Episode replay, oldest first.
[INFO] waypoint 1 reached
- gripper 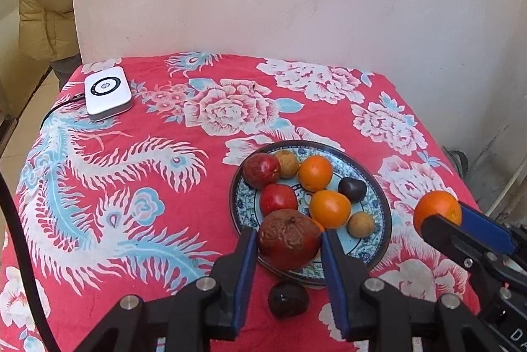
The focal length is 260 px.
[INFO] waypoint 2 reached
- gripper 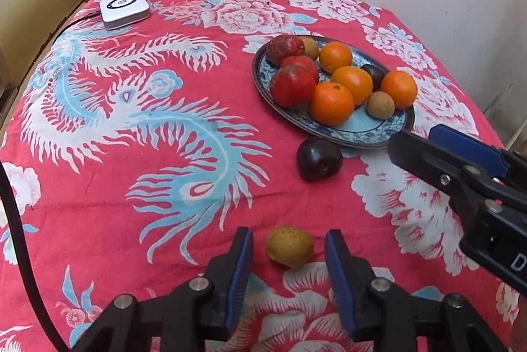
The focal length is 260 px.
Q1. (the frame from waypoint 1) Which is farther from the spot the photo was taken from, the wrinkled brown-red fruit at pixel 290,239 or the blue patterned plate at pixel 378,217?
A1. the blue patterned plate

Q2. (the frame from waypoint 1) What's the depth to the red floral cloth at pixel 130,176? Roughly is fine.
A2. 20 cm

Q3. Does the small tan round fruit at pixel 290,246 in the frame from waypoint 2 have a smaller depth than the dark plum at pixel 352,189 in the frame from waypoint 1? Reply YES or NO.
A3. YES

